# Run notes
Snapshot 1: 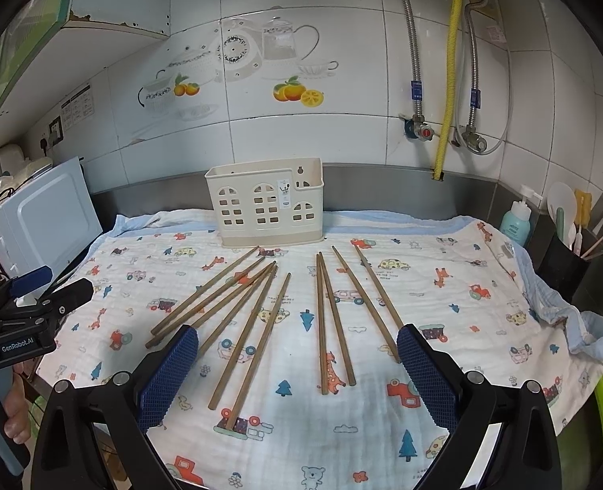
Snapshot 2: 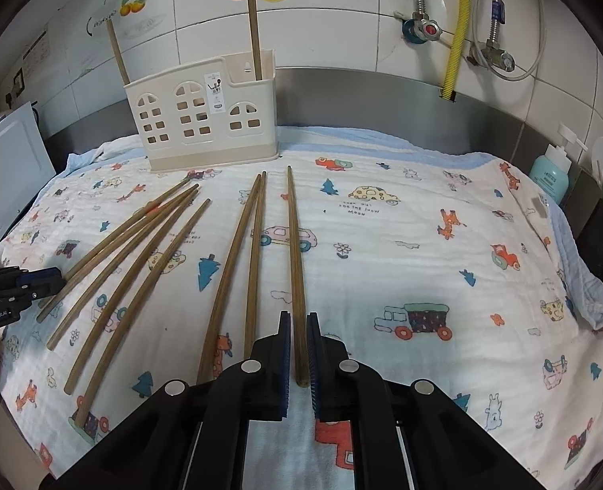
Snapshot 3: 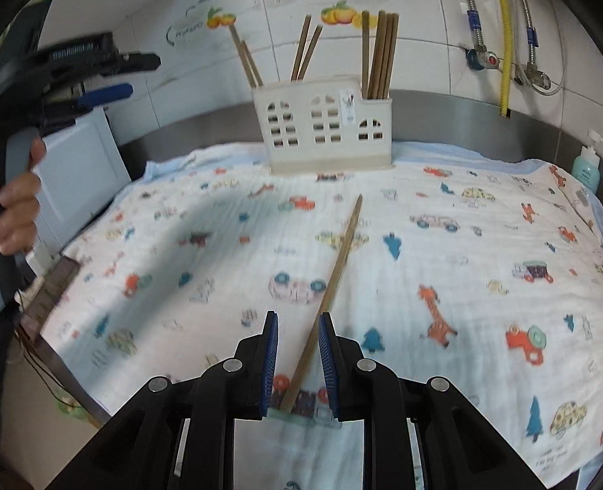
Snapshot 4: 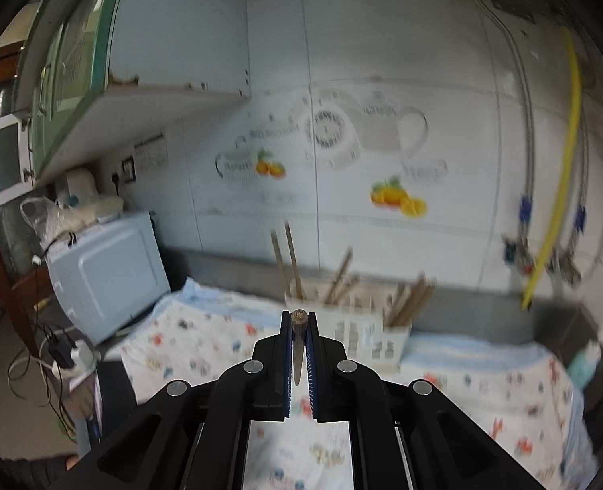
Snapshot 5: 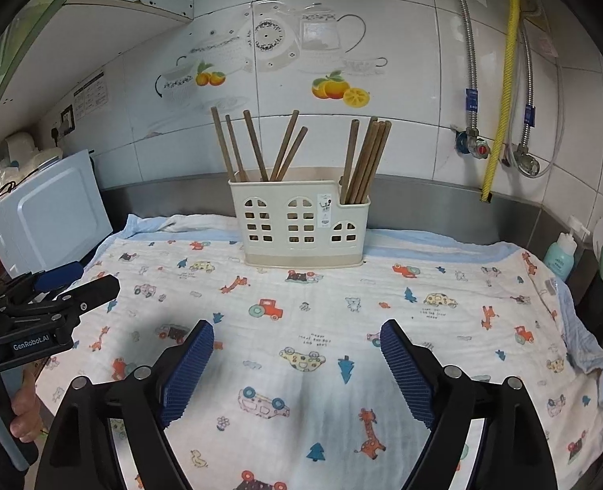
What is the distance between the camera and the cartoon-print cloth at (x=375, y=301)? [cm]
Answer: 31.9
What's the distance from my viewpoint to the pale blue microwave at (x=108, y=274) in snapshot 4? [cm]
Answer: 45.1
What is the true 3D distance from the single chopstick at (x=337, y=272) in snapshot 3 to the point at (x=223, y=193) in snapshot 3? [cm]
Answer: 23.7
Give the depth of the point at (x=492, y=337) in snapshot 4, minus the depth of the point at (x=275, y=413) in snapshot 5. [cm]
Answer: 17.7
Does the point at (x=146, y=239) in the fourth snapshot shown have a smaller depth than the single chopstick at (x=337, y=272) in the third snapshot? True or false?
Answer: False.
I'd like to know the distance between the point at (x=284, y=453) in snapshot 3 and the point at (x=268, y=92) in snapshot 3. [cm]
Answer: 37.6
